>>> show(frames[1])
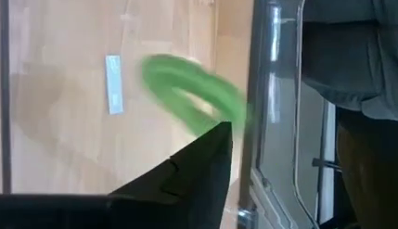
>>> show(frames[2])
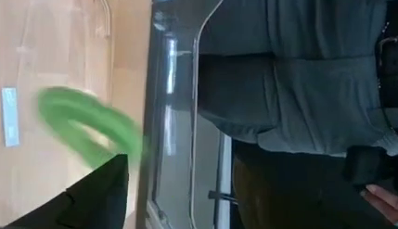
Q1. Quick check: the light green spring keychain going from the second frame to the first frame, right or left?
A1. right

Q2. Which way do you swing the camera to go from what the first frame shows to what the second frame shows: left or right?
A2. right

